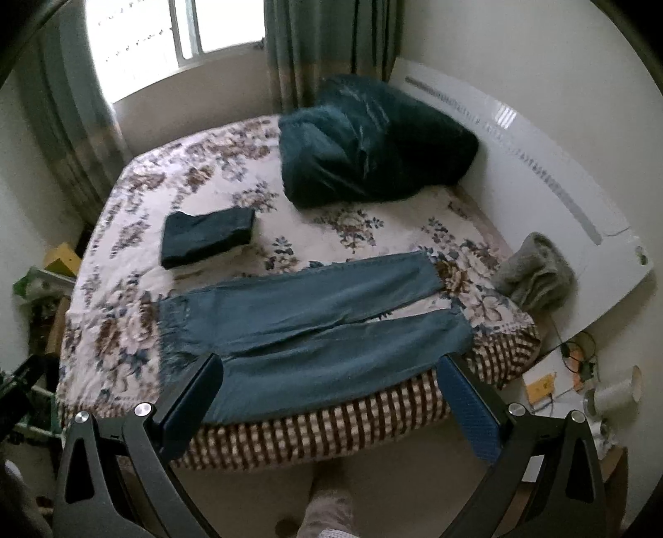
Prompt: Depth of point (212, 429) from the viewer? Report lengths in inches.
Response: 20.5

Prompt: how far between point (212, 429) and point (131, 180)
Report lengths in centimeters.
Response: 157.1

